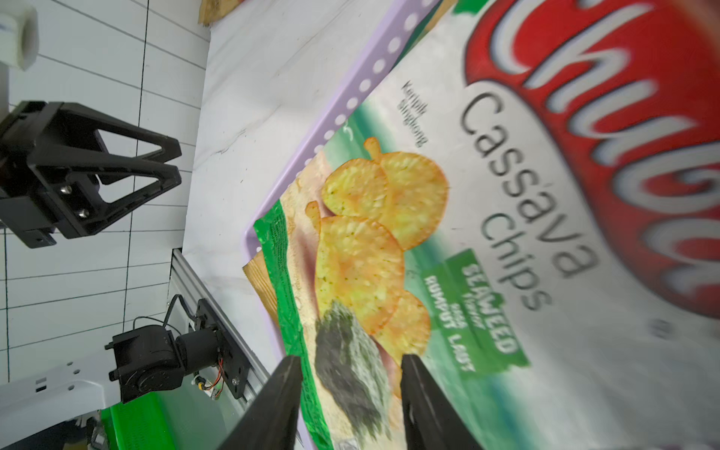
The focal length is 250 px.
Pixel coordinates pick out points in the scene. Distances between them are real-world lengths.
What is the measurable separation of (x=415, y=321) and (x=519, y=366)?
1.92 inches

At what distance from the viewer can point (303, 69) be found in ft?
1.105

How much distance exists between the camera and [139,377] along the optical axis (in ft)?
1.160

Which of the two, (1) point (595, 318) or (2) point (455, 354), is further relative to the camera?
(2) point (455, 354)

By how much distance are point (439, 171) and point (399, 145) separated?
0.028 meters

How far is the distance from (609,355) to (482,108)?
0.107 metres

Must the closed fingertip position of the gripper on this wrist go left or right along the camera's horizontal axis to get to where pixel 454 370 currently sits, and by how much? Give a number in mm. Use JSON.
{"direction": "right", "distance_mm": 51}

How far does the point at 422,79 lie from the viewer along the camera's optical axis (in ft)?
0.454

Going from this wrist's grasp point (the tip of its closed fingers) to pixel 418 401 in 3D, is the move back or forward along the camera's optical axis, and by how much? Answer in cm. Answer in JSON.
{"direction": "back", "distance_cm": 1.8}

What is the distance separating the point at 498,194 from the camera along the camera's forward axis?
0.388 ft

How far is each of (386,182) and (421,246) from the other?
0.041 meters

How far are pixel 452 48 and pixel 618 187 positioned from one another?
92 millimetres

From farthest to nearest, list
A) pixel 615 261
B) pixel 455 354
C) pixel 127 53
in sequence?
pixel 127 53
pixel 455 354
pixel 615 261

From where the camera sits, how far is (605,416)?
0.315ft

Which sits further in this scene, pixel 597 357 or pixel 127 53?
pixel 127 53

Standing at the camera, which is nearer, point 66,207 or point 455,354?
point 455,354

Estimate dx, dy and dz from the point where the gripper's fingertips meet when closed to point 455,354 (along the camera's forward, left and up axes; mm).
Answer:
(31, -52, -10)

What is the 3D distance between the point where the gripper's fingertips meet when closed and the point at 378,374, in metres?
0.057

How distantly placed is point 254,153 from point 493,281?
394mm

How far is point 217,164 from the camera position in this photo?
499mm

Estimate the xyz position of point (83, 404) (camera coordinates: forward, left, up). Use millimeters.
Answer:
(318, 338, -213)

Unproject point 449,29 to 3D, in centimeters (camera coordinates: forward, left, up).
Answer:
(12.8, -5.1, 9.3)

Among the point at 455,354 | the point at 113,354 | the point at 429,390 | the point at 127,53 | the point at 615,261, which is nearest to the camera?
the point at 429,390

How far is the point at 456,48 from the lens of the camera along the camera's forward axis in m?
0.126

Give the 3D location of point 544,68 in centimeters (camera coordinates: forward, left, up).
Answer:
(10.5, -8.1, 6.1)

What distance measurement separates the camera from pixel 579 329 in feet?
0.332

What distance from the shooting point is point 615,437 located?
9.4cm
